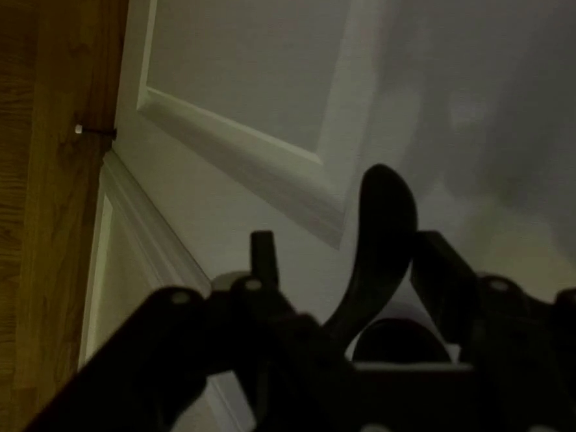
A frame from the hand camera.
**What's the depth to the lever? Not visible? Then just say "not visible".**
approx. 164 millimetres

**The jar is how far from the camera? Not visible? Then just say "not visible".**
not visible

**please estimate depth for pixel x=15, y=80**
approx. 917 millimetres

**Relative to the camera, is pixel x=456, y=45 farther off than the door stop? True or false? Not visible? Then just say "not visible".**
false

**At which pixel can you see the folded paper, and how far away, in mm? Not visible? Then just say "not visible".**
not visible

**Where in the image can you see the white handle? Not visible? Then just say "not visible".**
not visible

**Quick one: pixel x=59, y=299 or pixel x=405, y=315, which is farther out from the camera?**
pixel x=59, y=299

